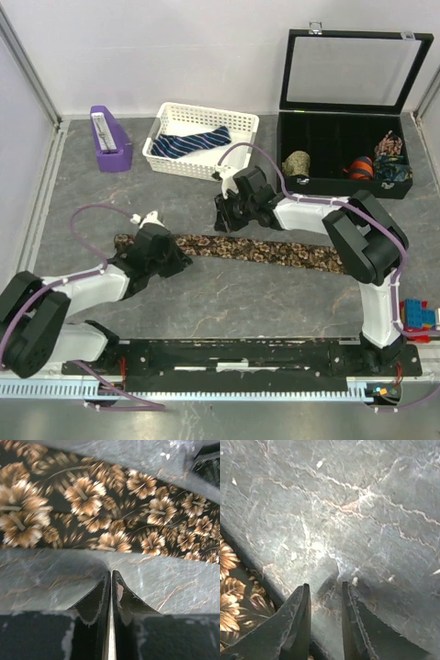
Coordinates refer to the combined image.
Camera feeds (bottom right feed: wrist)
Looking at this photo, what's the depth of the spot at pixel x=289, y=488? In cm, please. 16.0cm
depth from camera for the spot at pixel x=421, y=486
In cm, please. 13.9cm
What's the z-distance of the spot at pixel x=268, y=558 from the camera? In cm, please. 16.8cm
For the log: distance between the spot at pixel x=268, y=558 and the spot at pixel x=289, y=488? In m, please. 0.035m
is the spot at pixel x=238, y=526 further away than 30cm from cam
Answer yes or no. no
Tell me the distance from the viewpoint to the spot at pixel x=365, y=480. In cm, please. 14.7cm
